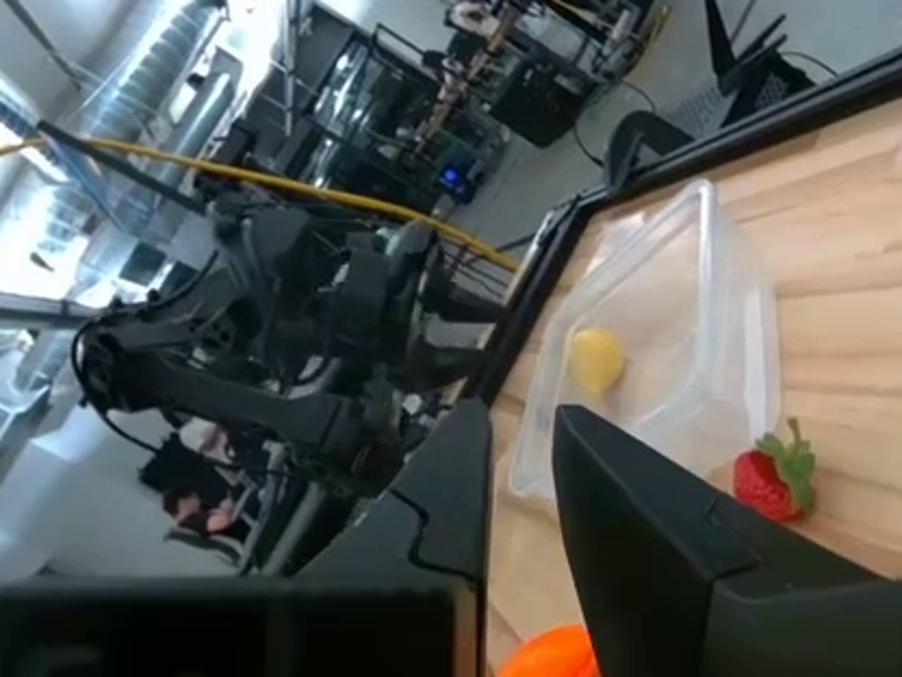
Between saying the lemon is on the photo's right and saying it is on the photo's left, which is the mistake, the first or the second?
the second
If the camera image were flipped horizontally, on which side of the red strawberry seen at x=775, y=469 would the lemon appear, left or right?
right
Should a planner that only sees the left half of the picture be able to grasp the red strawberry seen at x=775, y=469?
no
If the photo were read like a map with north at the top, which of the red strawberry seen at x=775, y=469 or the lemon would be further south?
the red strawberry
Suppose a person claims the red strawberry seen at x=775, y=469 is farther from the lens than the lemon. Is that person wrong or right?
wrong
